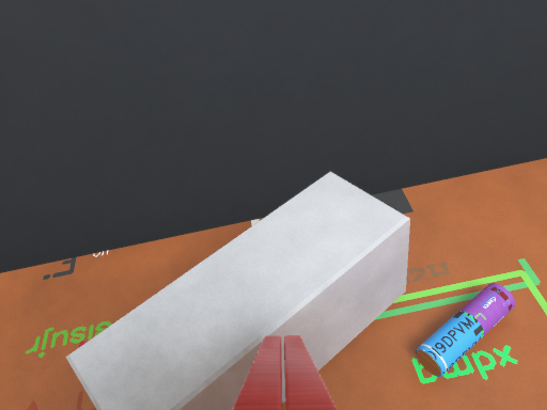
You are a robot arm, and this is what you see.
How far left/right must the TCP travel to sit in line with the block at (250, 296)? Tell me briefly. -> Just about 1.2 centimetres left.
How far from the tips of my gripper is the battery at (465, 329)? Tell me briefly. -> Around 10.4 centimetres to the battery at (465, 329).
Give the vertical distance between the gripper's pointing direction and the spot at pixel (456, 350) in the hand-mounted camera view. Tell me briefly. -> About 2.6 centimetres down.
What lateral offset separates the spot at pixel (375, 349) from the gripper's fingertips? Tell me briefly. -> Probably 4.3 centimetres right.
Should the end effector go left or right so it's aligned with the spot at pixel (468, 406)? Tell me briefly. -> The spot at pixel (468, 406)? right.
